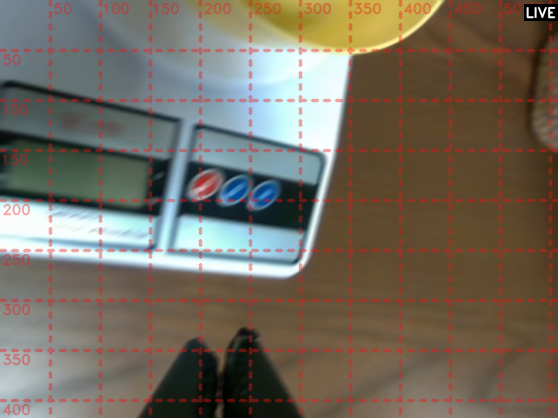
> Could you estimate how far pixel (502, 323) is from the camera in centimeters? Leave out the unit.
33.7
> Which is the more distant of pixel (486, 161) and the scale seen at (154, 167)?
pixel (486, 161)
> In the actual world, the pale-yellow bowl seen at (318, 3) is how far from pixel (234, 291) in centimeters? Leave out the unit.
13.4
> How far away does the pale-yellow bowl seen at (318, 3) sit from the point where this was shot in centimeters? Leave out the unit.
18.1
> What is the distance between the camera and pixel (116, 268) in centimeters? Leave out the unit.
18.9
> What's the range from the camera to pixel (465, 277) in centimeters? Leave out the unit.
31.1
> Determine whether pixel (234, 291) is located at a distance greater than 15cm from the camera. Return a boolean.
true
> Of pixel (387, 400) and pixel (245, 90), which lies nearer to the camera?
pixel (245, 90)
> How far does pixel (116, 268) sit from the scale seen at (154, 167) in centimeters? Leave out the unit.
4.9
